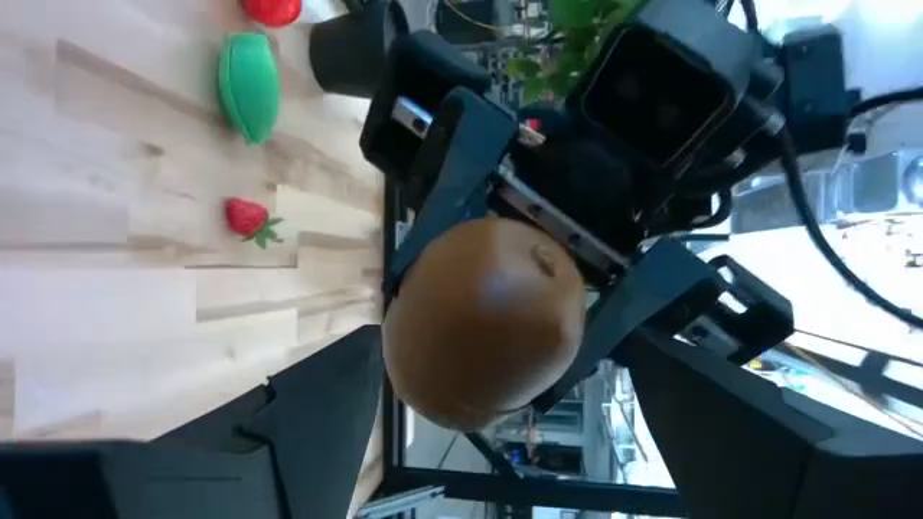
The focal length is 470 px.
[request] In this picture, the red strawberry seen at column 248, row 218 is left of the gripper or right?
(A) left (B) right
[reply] (A)
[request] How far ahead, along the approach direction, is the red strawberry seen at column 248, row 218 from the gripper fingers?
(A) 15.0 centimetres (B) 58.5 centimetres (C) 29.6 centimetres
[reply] (C)
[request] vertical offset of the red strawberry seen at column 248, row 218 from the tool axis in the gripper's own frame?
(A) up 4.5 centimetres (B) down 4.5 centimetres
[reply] (B)
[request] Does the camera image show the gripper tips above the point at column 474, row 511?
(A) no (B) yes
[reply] (B)
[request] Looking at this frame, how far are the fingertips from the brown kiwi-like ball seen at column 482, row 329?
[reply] 0.7 centimetres
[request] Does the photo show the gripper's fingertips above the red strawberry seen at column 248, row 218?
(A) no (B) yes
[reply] (A)
